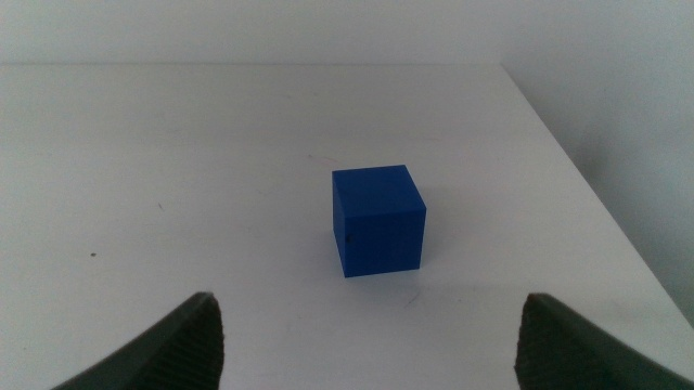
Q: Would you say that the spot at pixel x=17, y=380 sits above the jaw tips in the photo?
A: no
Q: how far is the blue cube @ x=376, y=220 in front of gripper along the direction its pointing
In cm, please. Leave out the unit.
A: 16.4
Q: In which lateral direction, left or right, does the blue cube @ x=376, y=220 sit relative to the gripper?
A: right
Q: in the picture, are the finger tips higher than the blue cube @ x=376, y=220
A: no
